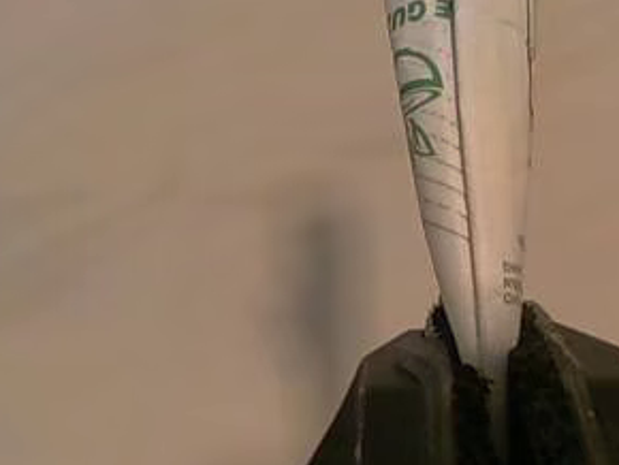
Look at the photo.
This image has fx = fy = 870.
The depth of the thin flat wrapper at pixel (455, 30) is 9.5 cm.
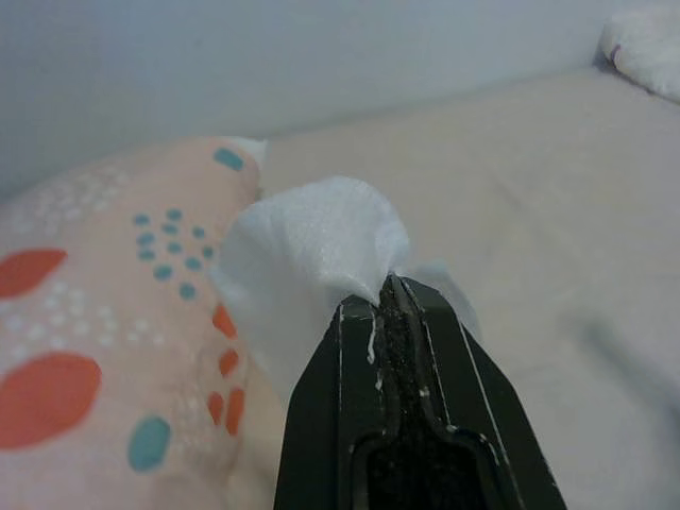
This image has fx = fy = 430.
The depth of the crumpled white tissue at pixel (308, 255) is 10.8 cm.
